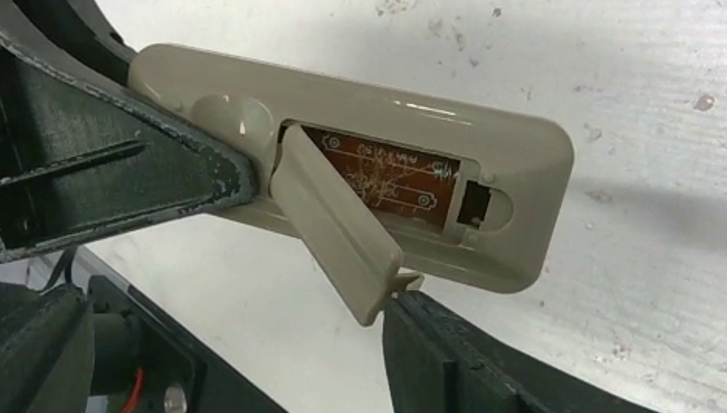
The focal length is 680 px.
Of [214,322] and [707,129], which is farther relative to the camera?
[214,322]

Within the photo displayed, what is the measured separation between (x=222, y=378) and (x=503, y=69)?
25.9cm

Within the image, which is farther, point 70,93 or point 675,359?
point 675,359

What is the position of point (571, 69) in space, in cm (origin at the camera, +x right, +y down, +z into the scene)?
(7.7, -5.2, 27.3)

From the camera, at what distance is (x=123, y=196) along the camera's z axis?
19.4cm

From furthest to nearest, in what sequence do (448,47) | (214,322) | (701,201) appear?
(214,322) → (448,47) → (701,201)

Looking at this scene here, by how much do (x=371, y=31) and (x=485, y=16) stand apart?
0.230 feet

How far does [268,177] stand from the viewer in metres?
0.193

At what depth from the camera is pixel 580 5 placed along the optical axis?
27.2cm

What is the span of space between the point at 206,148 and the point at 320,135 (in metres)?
0.034

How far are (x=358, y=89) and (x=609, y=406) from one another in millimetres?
121

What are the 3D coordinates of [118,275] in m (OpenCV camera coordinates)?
(-0.213, 0.060, 0.559)

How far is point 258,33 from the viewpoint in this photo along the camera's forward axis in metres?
0.427

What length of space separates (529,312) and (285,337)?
15.7cm

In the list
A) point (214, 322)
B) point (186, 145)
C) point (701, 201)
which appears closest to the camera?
point (186, 145)

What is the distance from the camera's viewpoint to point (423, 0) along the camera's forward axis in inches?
12.95

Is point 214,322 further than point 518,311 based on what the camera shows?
Yes

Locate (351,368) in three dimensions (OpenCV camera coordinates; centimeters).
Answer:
(-0.7, 8.2, 34.5)

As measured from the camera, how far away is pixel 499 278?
0.622 ft

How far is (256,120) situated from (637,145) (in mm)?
139

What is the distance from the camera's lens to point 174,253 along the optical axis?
0.486 meters

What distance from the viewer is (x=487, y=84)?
0.981ft

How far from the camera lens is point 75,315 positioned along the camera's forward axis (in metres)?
0.125
